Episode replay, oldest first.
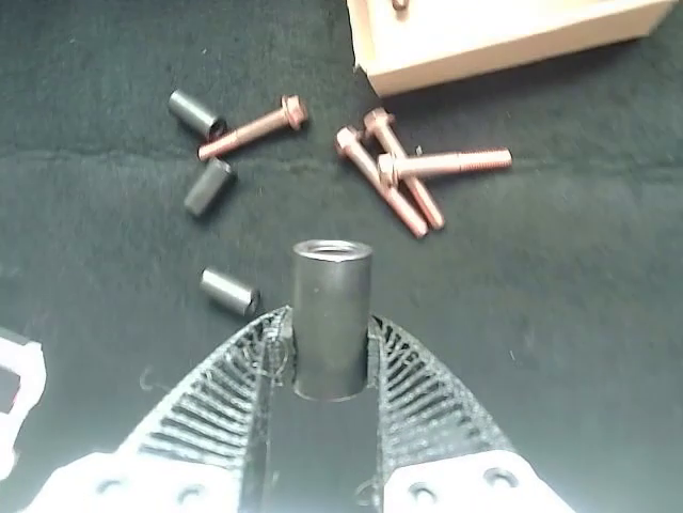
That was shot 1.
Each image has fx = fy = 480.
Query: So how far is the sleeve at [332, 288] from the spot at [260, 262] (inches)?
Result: 8.2 in
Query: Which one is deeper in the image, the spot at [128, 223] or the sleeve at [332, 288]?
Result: the spot at [128, 223]
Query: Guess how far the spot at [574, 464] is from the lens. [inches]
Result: 10.5 in
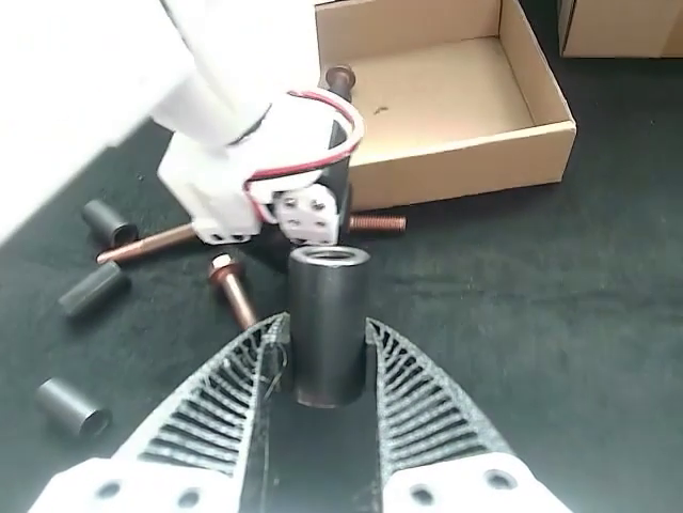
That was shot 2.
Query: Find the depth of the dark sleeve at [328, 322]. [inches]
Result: 4.6 in
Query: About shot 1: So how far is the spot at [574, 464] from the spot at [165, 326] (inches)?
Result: 10.4 in
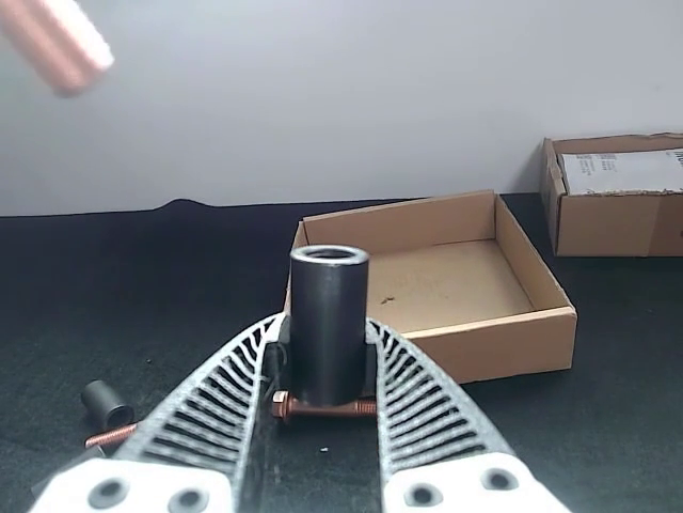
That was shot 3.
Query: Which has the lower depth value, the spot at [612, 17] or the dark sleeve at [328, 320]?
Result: the dark sleeve at [328, 320]
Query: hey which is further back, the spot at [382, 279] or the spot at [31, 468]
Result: the spot at [382, 279]
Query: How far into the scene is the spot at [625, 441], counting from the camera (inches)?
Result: 9.1 in
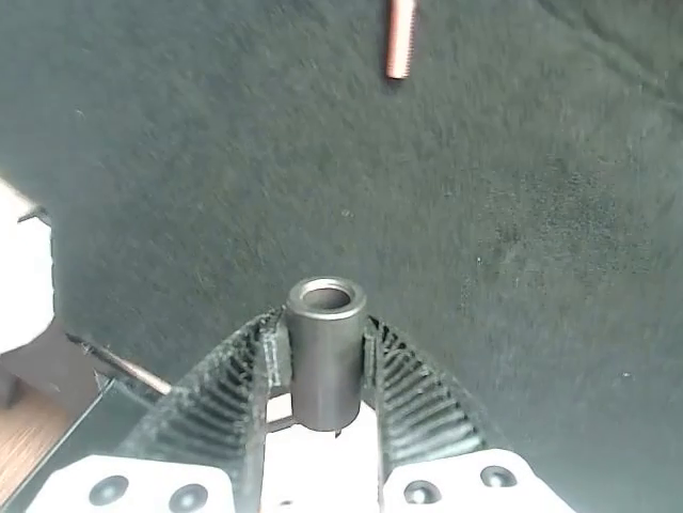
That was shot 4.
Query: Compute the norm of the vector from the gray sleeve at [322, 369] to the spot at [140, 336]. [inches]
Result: 6.5 in
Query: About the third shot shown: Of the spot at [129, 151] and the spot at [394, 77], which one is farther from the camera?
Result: the spot at [129, 151]
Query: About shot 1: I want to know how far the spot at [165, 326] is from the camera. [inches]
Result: 13.0 in
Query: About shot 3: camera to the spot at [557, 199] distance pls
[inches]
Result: 13.1 in
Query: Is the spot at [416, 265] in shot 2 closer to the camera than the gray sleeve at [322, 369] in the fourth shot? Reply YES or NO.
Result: NO
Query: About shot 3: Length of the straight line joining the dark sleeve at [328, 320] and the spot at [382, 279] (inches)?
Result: 9.9 in
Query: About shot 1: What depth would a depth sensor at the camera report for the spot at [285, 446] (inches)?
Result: 12.1 in
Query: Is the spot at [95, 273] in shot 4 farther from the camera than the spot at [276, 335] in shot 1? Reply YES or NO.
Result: YES
